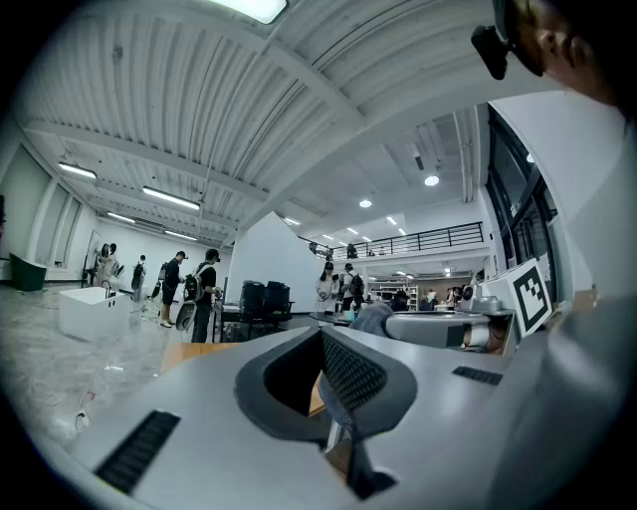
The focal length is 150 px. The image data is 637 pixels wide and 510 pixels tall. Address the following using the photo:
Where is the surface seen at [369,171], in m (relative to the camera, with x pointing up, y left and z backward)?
(3.251, -2.016, -5.316)

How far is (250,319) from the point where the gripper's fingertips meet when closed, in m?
2.529

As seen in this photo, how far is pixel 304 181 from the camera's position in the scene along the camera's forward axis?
73.69 inches

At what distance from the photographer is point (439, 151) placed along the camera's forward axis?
11.070 feet

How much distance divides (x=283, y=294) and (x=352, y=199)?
583.8 centimetres

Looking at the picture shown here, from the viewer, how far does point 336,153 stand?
139.0cm

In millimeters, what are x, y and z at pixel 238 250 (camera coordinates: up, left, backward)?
(93, 2033, -3543)

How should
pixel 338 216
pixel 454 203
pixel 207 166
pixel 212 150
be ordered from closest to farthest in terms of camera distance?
1. pixel 212 150
2. pixel 207 166
3. pixel 454 203
4. pixel 338 216

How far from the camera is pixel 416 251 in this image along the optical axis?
5640 mm

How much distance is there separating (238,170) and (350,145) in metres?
1.708

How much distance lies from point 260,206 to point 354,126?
2095 millimetres

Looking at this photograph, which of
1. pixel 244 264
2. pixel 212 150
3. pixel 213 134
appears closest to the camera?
pixel 213 134

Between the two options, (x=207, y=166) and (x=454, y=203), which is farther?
(x=454, y=203)

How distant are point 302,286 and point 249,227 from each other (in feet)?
9.767

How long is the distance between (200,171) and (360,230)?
7602 millimetres

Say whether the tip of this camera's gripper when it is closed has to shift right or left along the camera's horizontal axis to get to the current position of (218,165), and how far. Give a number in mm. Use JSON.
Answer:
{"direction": "left", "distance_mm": 1520}

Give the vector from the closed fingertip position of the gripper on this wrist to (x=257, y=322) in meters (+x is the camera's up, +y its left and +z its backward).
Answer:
(-1.599, 1.492, -3.201)

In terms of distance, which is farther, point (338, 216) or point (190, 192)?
point (338, 216)

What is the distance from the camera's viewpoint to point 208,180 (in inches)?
72.70

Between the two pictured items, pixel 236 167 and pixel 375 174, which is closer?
pixel 236 167

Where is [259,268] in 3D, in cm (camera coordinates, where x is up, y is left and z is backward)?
(-42.5, 176.2, -427.8)

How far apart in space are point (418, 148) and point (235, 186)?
5.150 meters

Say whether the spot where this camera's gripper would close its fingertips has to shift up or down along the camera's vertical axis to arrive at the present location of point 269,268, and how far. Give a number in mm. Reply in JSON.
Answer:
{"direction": "down", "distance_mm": 396}

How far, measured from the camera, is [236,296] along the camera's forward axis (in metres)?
3.438

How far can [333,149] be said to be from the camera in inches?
53.01

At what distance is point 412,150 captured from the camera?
3.421 m

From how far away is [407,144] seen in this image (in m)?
3.679
